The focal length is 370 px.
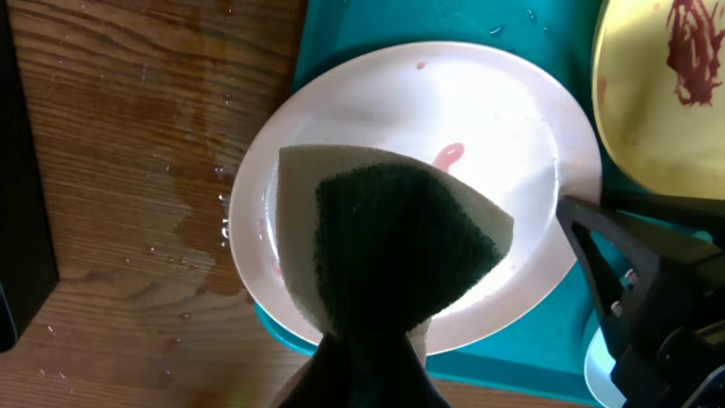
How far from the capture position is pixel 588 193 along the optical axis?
0.629 ft

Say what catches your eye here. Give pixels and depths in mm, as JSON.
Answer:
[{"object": "sponge", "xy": [397, 243], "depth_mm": 78}]

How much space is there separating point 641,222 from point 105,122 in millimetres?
259

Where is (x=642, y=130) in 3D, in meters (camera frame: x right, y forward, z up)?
(0.139, 0.181, 0.037)

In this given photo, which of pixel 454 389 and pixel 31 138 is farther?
pixel 454 389

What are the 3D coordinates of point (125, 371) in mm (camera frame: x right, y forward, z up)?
(-189, 288, -131)

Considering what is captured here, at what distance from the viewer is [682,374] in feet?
0.379

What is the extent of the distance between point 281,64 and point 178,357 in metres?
0.235

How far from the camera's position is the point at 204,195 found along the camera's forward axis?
0.209 m

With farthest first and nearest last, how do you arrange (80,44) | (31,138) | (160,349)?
(160,349) → (31,138) → (80,44)

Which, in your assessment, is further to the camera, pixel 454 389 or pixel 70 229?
pixel 454 389

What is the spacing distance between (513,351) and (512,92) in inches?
7.68

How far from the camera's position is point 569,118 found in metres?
0.175

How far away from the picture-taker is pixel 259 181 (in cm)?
18.4

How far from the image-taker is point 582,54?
0.169m

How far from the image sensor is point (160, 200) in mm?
211

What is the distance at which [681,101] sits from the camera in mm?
175

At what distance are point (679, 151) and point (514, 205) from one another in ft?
0.280
